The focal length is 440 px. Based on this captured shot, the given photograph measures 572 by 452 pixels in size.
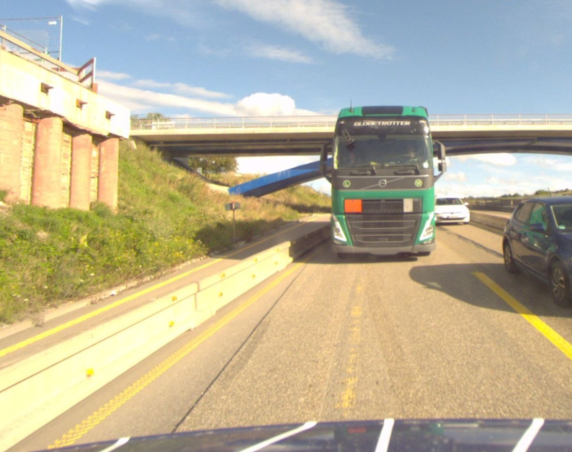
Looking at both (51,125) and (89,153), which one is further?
(89,153)

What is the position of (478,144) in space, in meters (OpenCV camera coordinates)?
(18.35, -7.65, 38.69)

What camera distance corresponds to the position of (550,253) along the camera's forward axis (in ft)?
18.6

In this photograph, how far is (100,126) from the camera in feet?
58.4

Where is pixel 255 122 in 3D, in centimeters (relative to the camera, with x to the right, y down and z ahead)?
(-228, -937, 4128)

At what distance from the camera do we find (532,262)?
621 cm

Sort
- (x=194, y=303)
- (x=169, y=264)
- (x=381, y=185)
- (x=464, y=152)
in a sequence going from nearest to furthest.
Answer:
1. (x=194, y=303)
2. (x=381, y=185)
3. (x=169, y=264)
4. (x=464, y=152)

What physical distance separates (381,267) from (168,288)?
4.41m

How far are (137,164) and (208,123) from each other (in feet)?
53.2

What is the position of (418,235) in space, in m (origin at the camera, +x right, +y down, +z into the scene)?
(3.16, 0.24, 9.92)

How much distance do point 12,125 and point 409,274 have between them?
466 inches

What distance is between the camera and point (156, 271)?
31.4ft

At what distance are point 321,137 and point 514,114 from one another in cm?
1790

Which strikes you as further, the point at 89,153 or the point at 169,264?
the point at 89,153

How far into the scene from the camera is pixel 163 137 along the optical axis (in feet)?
143

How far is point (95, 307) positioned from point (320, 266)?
15.9ft

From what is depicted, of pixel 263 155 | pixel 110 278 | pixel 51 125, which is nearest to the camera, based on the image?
pixel 110 278

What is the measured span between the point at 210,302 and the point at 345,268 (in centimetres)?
433

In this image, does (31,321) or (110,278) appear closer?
(31,321)

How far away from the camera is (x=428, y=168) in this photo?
9.88 m

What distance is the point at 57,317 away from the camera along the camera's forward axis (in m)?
7.28

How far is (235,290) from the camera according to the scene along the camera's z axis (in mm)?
7412

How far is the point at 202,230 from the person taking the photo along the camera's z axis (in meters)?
14.8
